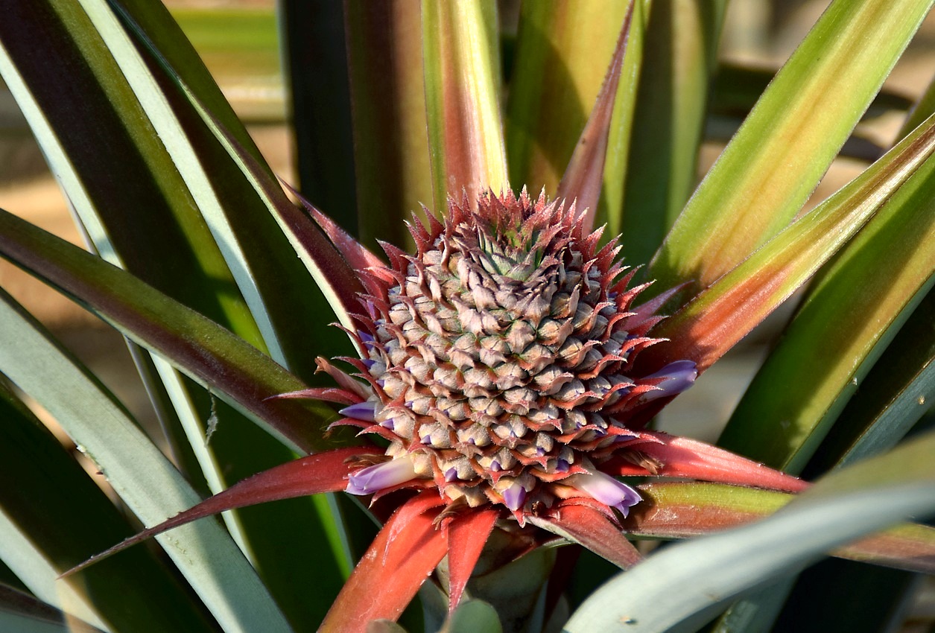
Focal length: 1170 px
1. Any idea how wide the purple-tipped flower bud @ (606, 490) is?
around 0.3 inches
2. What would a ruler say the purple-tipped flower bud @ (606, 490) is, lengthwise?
around 0.8 inches
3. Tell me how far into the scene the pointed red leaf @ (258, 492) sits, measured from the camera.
around 11.4 inches
